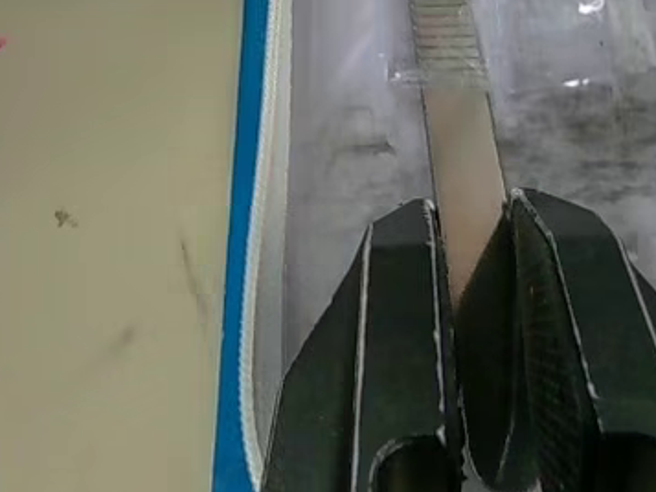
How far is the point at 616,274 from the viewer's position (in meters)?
0.07

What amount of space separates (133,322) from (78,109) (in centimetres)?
3.6

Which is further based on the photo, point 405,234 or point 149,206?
point 149,206

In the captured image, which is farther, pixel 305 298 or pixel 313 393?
pixel 305 298

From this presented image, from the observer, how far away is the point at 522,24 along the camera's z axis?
0.356 feet

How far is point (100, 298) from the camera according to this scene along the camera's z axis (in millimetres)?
111

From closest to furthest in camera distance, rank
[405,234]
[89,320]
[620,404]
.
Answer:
[620,404] → [405,234] → [89,320]

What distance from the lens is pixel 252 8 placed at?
0.12 meters

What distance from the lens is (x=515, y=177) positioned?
0.337 feet

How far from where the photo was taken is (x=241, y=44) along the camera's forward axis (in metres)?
0.12

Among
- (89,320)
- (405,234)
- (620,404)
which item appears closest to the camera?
(620,404)

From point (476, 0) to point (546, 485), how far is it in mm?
73

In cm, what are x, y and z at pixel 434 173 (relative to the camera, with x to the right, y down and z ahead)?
(1.6, -1.1, 10.4)

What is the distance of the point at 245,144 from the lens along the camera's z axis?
11.0cm

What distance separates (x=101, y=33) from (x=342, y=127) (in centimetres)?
4.6

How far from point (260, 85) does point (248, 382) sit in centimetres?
4.5

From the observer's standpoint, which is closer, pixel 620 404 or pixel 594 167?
pixel 620 404

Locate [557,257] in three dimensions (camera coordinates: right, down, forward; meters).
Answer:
(0.025, 0.001, 0.078)

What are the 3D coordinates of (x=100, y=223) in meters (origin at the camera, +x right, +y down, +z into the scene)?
(-0.034, -0.004, 0.113)

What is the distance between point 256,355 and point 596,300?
4.8cm

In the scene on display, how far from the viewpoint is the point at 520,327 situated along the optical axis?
0.303 feet

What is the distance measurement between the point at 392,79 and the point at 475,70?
0.01 m

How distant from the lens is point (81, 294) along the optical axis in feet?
0.36
